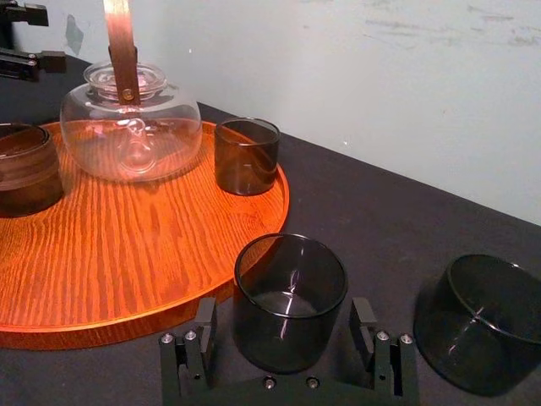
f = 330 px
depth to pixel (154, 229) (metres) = 0.29
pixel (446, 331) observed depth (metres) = 0.20
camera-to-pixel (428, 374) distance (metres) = 0.21
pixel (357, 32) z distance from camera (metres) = 0.38
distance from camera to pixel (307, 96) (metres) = 0.46
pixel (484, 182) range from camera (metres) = 0.38
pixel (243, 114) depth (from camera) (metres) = 0.53
